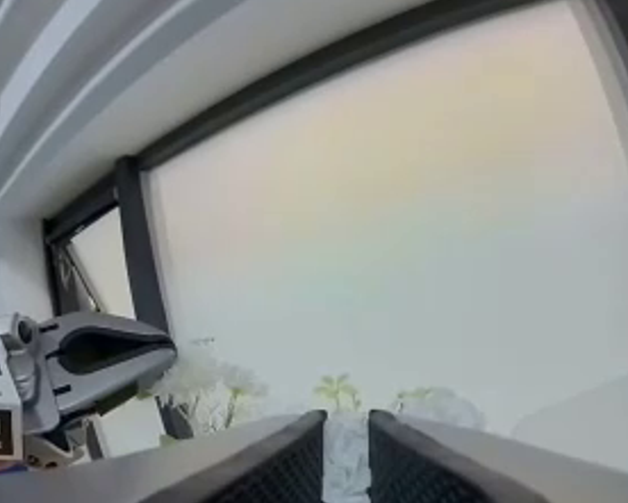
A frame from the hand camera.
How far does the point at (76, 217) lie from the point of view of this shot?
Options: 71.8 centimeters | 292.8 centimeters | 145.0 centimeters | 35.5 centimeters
145.0 centimeters
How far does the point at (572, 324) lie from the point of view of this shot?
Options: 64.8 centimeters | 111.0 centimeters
64.8 centimeters
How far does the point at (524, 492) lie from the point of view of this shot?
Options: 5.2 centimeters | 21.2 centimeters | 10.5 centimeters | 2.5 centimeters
5.2 centimeters
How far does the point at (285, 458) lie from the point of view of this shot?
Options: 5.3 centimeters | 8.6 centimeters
8.6 centimeters
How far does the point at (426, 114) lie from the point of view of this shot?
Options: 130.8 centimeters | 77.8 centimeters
77.8 centimeters
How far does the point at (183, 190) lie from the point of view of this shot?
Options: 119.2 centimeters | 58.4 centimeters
119.2 centimeters
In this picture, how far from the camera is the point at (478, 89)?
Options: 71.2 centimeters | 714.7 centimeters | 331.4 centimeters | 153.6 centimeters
71.2 centimeters
